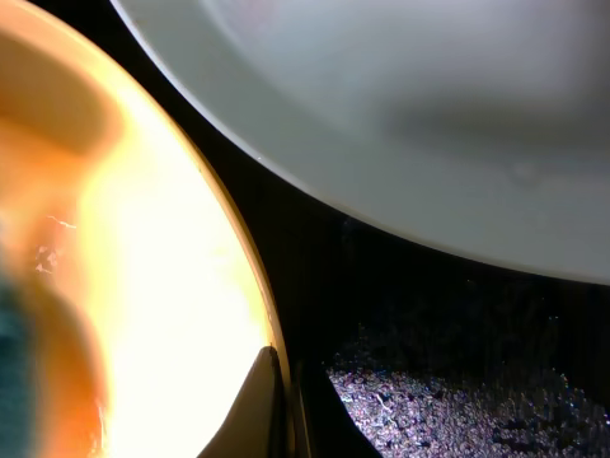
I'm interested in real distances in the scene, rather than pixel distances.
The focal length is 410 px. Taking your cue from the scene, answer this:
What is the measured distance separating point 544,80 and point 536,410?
0.224 ft

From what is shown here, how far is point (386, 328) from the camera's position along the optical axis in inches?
3.81

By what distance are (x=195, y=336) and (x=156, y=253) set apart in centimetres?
2.4

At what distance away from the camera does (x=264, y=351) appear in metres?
0.09

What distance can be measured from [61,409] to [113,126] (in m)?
0.08

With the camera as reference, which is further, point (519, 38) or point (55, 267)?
point (55, 267)

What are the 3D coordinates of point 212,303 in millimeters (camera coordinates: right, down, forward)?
(-23, 19, 102)

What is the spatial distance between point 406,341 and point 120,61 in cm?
9.5

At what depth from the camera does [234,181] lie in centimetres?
9.8

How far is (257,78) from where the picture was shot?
0.263 ft

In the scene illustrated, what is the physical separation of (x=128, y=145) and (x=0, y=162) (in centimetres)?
4.2

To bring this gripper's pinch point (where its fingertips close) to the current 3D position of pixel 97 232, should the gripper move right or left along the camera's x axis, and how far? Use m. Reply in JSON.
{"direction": "left", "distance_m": 0.049}

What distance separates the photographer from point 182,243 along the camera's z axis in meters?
0.10

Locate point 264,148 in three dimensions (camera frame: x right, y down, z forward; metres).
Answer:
(-0.007, -0.014, 0.073)

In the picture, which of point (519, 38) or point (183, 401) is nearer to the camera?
point (519, 38)

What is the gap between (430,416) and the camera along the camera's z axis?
0.10 metres

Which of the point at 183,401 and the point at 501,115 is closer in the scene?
the point at 501,115

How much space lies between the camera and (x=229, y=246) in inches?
3.85

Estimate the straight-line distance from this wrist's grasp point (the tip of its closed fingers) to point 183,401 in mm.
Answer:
31

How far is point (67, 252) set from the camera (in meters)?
0.11

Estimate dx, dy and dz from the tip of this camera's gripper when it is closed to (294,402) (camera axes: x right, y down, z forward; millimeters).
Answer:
(5, -5, -24)

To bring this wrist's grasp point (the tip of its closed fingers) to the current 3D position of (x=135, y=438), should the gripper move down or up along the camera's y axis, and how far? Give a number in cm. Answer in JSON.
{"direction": "down", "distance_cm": 2.5}

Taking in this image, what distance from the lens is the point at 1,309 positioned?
4.51 inches

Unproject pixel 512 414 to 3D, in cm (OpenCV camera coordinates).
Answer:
(4.6, 4.1, 9.4)

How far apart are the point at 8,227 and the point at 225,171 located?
0.224ft
